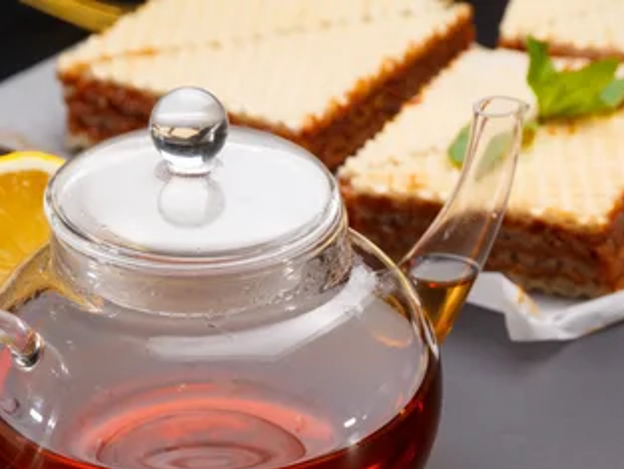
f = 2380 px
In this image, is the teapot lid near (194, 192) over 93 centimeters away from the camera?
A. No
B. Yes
A. No

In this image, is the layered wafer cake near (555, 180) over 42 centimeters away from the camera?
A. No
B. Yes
B. Yes

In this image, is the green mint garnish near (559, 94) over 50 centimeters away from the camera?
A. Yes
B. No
A. Yes

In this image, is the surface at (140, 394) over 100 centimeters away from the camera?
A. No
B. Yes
A. No

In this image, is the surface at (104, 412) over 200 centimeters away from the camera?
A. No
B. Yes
A. No

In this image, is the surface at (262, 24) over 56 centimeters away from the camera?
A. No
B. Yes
B. Yes

